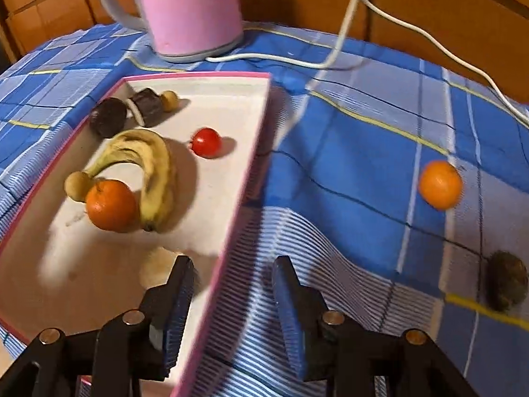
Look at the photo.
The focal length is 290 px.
Which half, bottom or top, does the dark fruit @ (108,115) occupy after the frame is given a three-quarter turn anticlockwise?
Answer: top
Which way do you tap the dark fruit @ (108,115), right or left in this view, to close the gap between it and the red tomato @ (206,143)?
Answer: right
Which image half, right or left, should the arm drop a lid in so it shares a side with the banana @ (142,147)?
Answer: left
In a per-half count of items, which half's total, right or left, does the tray @ (67,274) add to?
Answer: left
